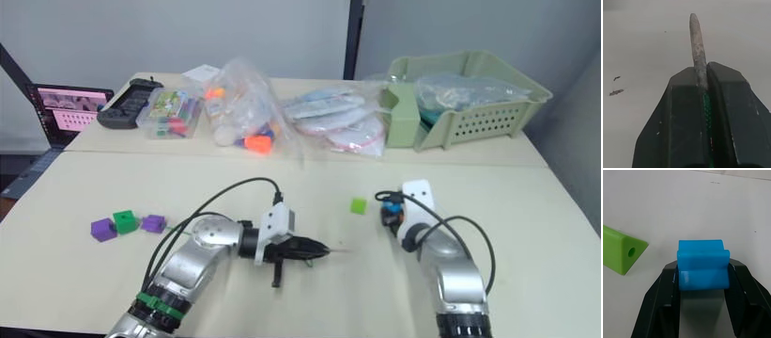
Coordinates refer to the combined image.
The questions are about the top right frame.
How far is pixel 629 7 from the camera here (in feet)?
0.658

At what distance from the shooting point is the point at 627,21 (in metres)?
0.191

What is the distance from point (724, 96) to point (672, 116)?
0.048 ft

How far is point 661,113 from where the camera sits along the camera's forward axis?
7.5 cm

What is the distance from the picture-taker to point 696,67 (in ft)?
0.313

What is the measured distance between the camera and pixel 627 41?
0.584 ft

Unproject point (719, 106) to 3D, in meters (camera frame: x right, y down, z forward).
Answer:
(0.008, 0.005, 0.073)

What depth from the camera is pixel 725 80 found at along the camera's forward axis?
0.080m

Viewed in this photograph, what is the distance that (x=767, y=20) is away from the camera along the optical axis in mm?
191

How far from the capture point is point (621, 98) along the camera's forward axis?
0.150m

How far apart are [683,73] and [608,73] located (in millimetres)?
83

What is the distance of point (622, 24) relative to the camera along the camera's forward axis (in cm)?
18.8

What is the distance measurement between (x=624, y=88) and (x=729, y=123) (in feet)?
0.317

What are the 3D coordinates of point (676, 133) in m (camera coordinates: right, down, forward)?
(-0.002, 0.010, 0.064)

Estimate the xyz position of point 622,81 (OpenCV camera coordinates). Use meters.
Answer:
(-0.035, -0.001, 0.157)
